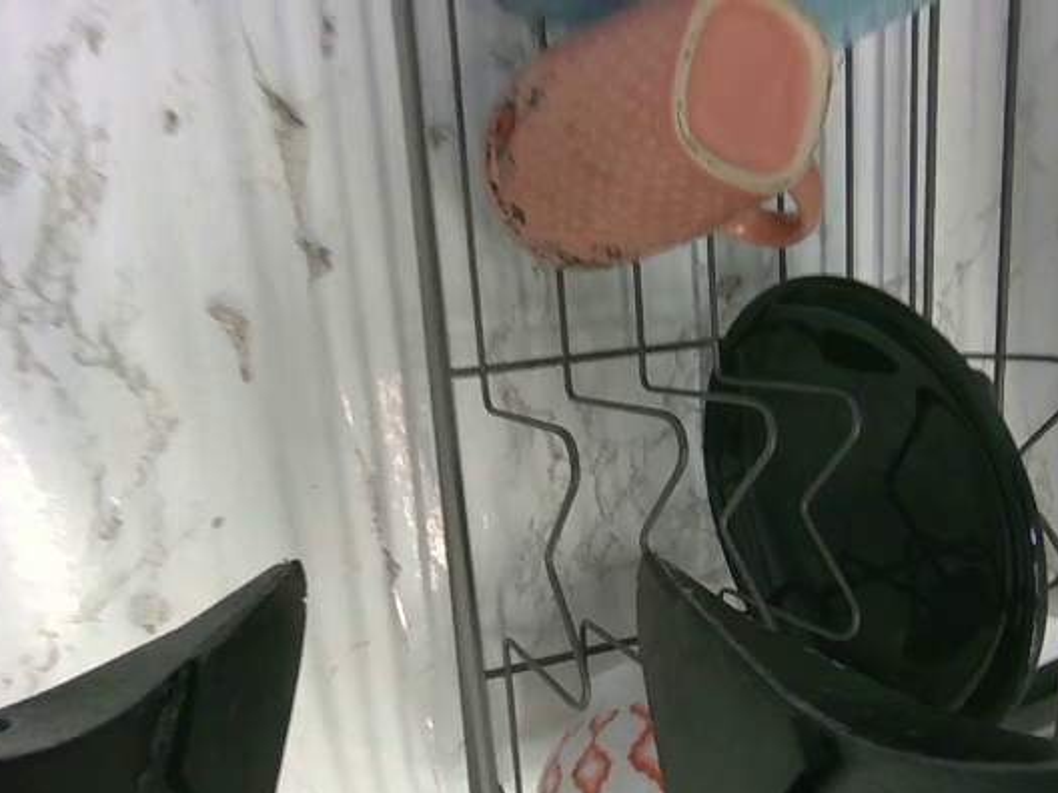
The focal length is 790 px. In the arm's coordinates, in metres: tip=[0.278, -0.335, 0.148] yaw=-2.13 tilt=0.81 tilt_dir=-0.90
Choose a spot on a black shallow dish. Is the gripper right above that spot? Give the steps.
Black shallow dish: pixel (928, 519)
Spot straight below the gripper: (349, 491)
Offset right in the image ≈ 0.144 m
Offset up in the image ≈ -0.001 m
Image right, in the arm's axes = (cos(yaw), sin(yaw)) = (cos(-2.13), sin(-2.13)) = (-0.531, -0.848)
Image up, in the arm's axes = (-sin(yaw), cos(yaw)) = (0.848, -0.531)
Move = offset right · image right + offset up · image up = 0.144 · (-0.531, -0.848) + (-0.001) · (0.848, -0.531) = (-0.077, -0.122) m
Goal = tip + move = (0.278, -0.335) + (-0.077, -0.122) = (0.201, -0.457) m
Length of the move = √((-0.077)² + (-0.122)²) = 0.144 m
Lined up (within 0.02 m)? 0.144 ≥ 0.02, so no
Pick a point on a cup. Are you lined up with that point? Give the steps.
Cup: pixel (652, 131)
Spot straight below the gripper: (349, 491)
Offset right in the image ≈ 0.055 m
Offset up in the image ≈ 0.096 m
Image right, in the arm's axes = (cos(yaw), sin(yaw)) = (cos(-2.13), sin(-2.13)) = (-0.531, -0.848)
Image up, in the arm's axes = (-sin(yaw), cos(yaw)) = (0.848, -0.531)
Move = offset right · image right + offset up · image up = 0.055 · (-0.531, -0.848) + 0.096 · (0.848, -0.531) = (0.052, -0.098) m
Goal = tip + move = (0.278, -0.335) + (0.052, -0.098) = (0.330, -0.433) m
Length of the move = √(0.052² + (-0.098)²) = 0.111 m
Lined up (within 0.02 m)? 0.111 ≥ 0.02, so no
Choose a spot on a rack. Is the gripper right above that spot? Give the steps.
Rack: pixel (660, 359)
Spot straight below the gripper: (349, 491)
Offset right in the image ≈ 0.122 m
Offset up in the image ≈ 0.047 m
Image right, in the arm's axes = (cos(yaw), sin(yaw)) = (cos(-2.13), sin(-2.13)) = (-0.531, -0.848)
Image up, in the arm's axes = (-sin(yaw), cos(yaw)) = (0.848, -0.531)
Move = offset right · image right + offset up · image up = 0.122 · (-0.531, -0.848) + 0.047 · (0.848, -0.531) = (-0.025, -0.128) m
Goal = tip + move = (0.278, -0.335) + (-0.025, -0.128) = (0.253, -0.463) m
Length of the move = √((-0.025)² + (-0.128)²) = 0.130 m
Lined up (within 0.02 m)? 0.130 ≥ 0.02, so no
